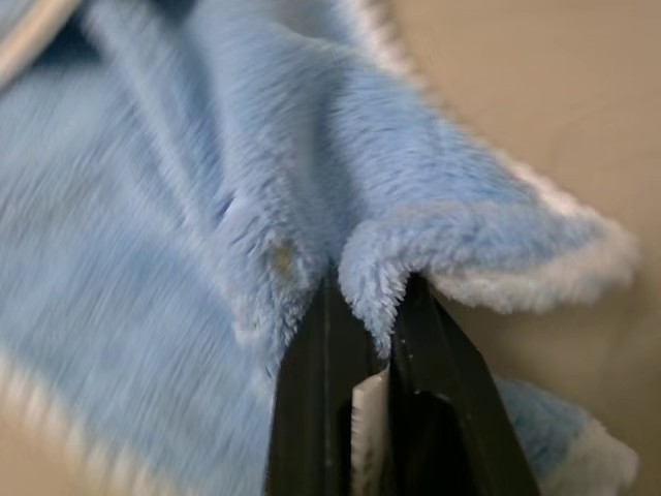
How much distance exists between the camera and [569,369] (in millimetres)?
89

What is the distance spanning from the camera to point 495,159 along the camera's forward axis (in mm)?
99

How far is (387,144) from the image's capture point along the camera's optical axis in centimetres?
9.8

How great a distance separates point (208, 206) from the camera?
92 mm

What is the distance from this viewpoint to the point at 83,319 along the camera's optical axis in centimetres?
9.7

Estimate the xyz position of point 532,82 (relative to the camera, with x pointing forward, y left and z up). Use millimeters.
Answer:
(118, -61, 47)

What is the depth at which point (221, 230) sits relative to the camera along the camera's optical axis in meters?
0.089

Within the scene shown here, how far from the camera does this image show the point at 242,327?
3.37 inches

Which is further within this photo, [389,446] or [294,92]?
[294,92]

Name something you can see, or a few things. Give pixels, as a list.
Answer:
- cloth [309, 208]

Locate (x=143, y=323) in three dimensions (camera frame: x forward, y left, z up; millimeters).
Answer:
(95, 43, -19)

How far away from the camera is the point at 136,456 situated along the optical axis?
85mm

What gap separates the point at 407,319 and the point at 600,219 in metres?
0.061

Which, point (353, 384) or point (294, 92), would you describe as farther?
point (294, 92)

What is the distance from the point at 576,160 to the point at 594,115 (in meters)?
0.017

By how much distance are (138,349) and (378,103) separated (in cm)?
8.3

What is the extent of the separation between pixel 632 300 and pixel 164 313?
0.352 ft
